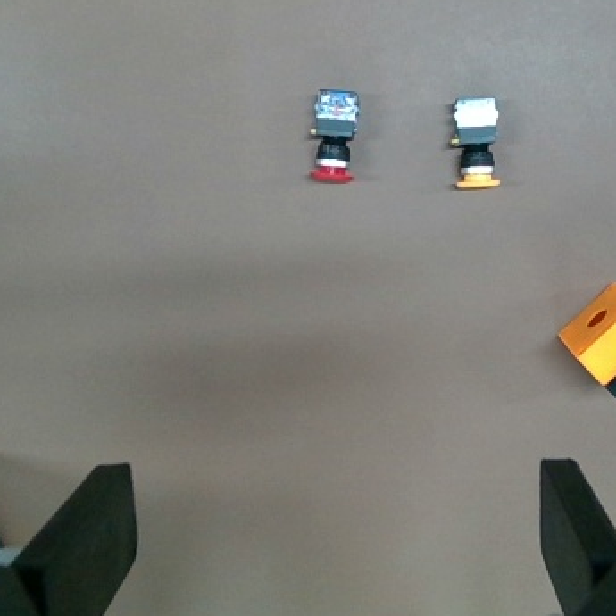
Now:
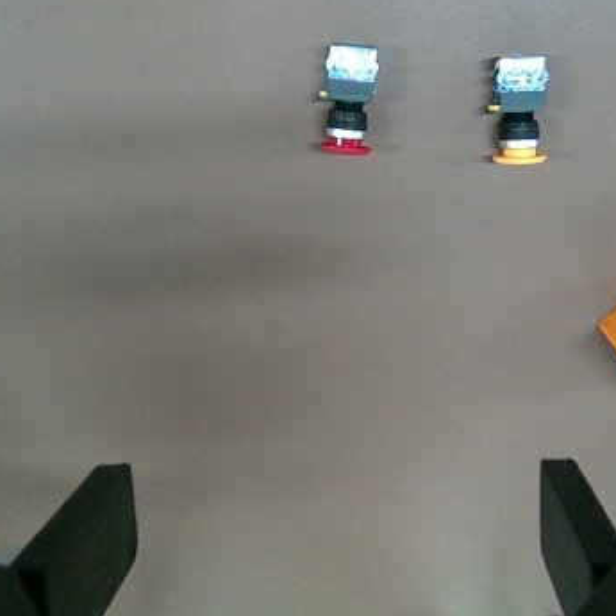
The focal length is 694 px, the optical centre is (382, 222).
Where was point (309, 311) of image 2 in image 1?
[303, 321]
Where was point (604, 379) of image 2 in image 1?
[567, 385]
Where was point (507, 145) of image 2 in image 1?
[467, 171]
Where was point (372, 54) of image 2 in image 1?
[353, 98]
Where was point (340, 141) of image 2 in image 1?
[327, 170]
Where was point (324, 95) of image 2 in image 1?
[313, 133]
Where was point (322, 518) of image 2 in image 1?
[314, 520]
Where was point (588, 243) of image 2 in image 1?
[543, 260]
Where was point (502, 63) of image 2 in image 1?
[460, 103]
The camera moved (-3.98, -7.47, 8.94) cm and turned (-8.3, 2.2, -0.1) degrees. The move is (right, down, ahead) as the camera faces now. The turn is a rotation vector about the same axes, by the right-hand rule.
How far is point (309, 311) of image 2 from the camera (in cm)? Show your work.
Match in image 1: (303, 321)
Lens distortion: small
Without the rotation = (303, 321) rotated by (8.3, -2.2, 0.1) degrees = (277, 220)
Shift in y = 220 - 311 = -91 px
Pixels from centre = 220 - 222 = -2 px
Depth = (focal length × move down - pixels from centre × move ahead) / shift = (694 × (-7.47) - (-2) × 8.94) / (-91) = (-5184.18 - (-17.88)) / (-91) = -5166.3 / (-91) = 56.8 cm
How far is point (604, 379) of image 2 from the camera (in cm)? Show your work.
Match in image 1: (567, 385)
Lens distortion: small
Without the rotation = (567, 385) rotated by (8.3, -2.2, 0.1) degrees = (535, 281)
Shift in y = 281 - 379 = -98 px
Pixels from centre = 281 - 222 = 59 px
Depth = (focal length × move down - pixels from centre × move ahead) / shift = (694 × (-7.47) - 59 × 8.94) / (-98) = (-5184.18 - 527.46) / (-98) = -5711.64 / (-98) = 58.3 cm
